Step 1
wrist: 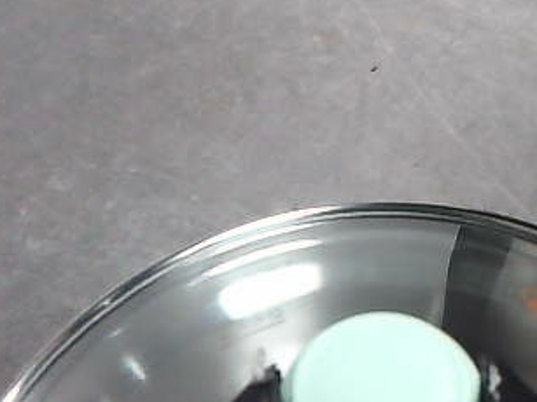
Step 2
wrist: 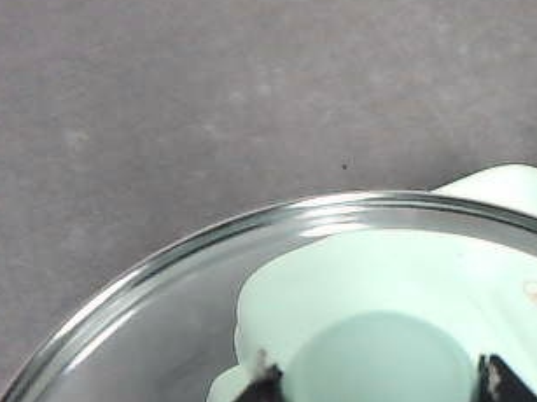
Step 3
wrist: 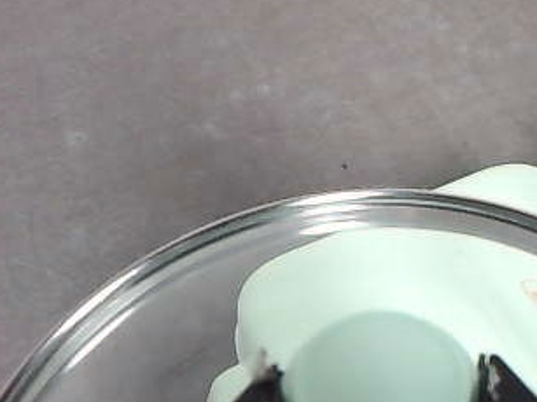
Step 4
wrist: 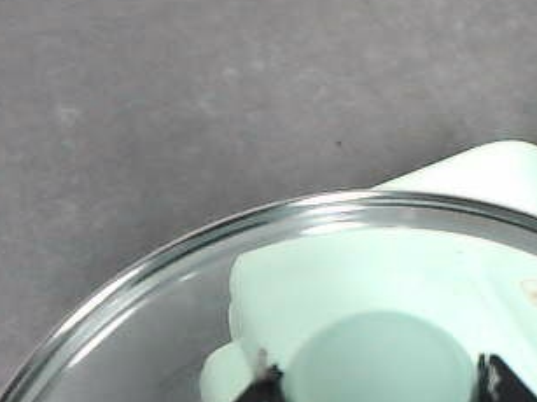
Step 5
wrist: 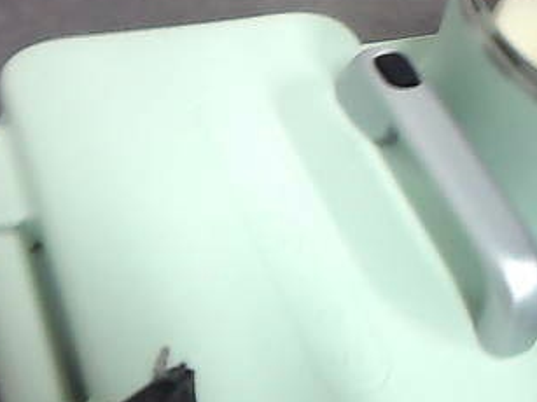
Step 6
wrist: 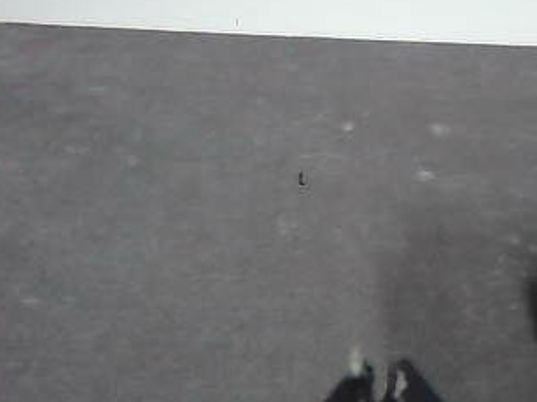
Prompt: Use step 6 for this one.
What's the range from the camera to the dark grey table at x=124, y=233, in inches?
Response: The distance between the lens and the dark grey table at x=124, y=233 is 16.4 in.

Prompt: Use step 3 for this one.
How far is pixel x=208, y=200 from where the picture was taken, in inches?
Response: The distance between the camera and pixel x=208, y=200 comes out to 18.6 in.

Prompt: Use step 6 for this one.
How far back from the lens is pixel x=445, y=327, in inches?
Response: Pixel x=445, y=327 sits 13.6 in from the camera.

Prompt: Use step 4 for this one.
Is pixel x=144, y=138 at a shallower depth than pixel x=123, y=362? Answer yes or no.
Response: no

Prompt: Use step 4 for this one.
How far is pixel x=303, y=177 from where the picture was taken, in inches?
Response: Relative to the camera, pixel x=303, y=177 sits at a depth of 18.3 in.

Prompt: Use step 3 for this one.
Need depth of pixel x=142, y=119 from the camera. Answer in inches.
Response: The camera is separated from pixel x=142, y=119 by 20.1 in.

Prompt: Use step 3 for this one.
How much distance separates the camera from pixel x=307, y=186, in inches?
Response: Measured from the camera, pixel x=307, y=186 is 18.7 in away.

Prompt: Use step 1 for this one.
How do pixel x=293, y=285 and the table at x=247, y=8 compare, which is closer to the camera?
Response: Of pixel x=293, y=285 and the table at x=247, y=8, the camera is closer to pixel x=293, y=285.

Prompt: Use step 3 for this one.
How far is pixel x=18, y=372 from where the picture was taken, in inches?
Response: Pixel x=18, y=372 is at a depth of 6.4 in.

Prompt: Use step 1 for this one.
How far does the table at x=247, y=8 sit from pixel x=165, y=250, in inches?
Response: Pixel x=165, y=250 and the table at x=247, y=8 sit about 8.6 in from each other.

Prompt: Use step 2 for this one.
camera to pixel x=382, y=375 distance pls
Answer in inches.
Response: The range from the camera to pixel x=382, y=375 is 4.3 in.

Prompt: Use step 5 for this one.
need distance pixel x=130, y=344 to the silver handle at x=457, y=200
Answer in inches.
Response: A straight line from pixel x=130, y=344 to the silver handle at x=457, y=200 would be 4.9 in long.

